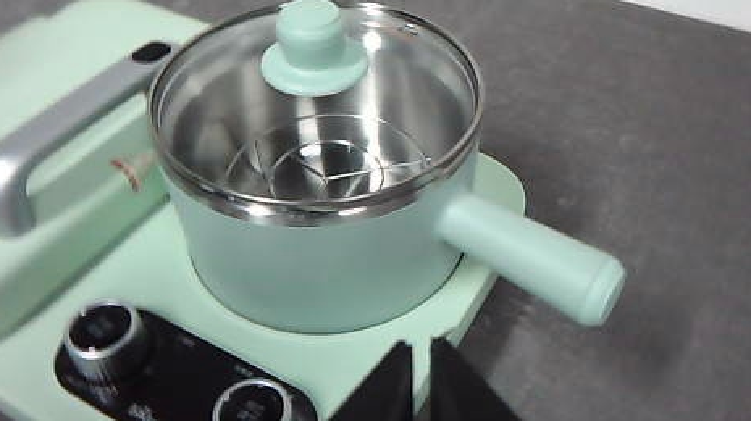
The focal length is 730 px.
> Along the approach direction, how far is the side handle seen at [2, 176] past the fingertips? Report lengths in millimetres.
Approximately 210 millimetres
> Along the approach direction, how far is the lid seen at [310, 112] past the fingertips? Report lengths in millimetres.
Approximately 254 millimetres
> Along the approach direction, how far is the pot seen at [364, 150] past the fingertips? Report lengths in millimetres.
Approximately 263 millimetres
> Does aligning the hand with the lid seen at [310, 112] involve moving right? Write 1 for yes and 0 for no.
0
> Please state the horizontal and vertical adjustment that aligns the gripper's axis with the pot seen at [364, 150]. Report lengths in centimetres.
Left: 2.9 centimetres, down: 4.9 centimetres
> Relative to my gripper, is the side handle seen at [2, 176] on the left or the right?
Left
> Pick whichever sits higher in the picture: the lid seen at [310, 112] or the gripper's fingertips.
The lid seen at [310, 112]
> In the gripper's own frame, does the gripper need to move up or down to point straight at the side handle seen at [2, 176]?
Down
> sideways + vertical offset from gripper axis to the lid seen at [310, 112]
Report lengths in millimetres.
Left: 55 millimetres, down: 25 millimetres
